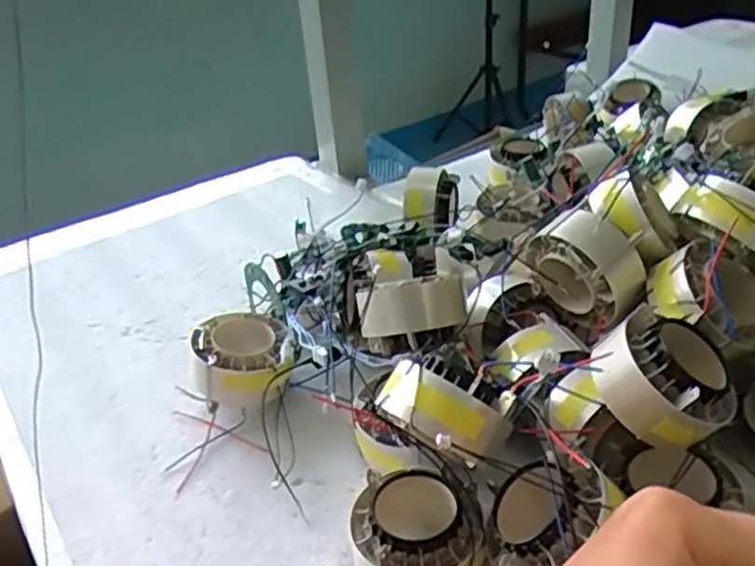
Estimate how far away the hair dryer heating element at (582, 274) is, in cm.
41.0
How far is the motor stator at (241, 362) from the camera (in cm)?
46.4
